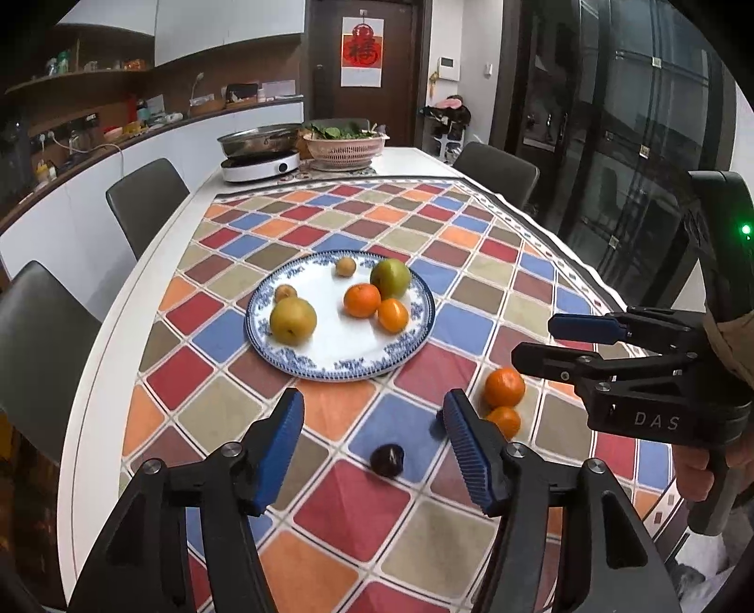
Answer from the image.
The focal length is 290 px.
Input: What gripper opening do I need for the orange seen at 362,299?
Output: About 4.1cm.
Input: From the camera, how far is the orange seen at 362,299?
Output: About 31.5cm.
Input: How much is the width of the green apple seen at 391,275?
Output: About 4.2cm.
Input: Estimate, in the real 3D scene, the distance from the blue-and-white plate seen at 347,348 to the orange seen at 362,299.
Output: About 5.7cm.
